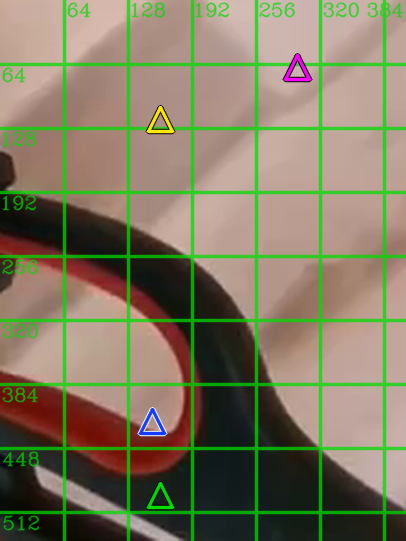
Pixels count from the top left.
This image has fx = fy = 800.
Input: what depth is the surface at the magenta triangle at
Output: Approximately 7.3in.
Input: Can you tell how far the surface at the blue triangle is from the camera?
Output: Approximately 7.6in.
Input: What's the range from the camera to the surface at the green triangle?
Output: Approximately 4.0in.
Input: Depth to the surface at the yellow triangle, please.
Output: Approximately 7.2in.
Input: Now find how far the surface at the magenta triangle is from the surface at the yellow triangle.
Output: Approximately 1.4in.
